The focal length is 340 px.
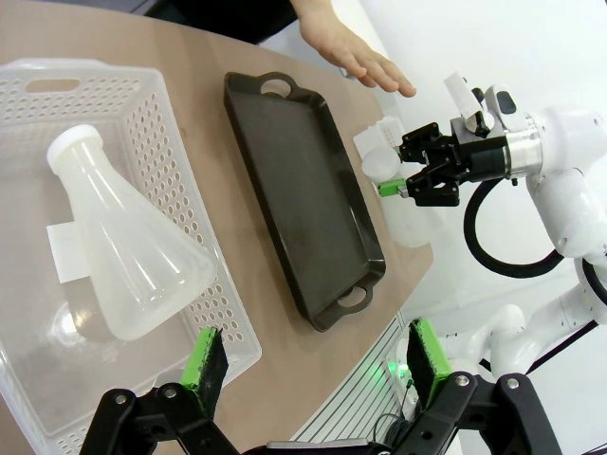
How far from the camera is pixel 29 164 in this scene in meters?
0.230

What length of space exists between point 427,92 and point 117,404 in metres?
1.712

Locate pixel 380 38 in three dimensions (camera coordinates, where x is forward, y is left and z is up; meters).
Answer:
(1.524, -0.394, 0.986)

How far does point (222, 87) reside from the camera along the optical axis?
1.522 feet

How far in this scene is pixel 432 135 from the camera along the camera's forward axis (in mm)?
449

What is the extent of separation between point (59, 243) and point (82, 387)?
0.123 metres

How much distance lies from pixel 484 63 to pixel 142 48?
1512 millimetres

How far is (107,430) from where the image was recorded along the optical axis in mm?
78

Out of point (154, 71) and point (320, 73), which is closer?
point (154, 71)

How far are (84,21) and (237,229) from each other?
329 mm

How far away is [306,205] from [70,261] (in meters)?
0.369

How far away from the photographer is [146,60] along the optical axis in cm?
36.1

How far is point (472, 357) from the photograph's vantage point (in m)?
0.847

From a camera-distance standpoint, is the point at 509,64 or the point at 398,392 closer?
the point at 398,392

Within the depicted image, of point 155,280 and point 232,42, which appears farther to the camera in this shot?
point 232,42

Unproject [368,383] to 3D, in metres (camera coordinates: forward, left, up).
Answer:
(0.827, -0.170, -0.393)

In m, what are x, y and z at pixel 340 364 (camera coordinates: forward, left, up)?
(0.512, -0.058, -0.207)

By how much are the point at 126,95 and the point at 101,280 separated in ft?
0.597

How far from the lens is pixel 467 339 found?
0.872 m

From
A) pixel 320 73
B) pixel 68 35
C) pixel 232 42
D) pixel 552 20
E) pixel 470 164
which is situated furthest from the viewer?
pixel 552 20

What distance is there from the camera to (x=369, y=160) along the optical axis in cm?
44.3

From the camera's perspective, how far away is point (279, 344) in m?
0.422

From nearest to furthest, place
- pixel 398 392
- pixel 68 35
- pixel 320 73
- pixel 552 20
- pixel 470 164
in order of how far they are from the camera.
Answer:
pixel 68 35 → pixel 470 164 → pixel 320 73 → pixel 398 392 → pixel 552 20
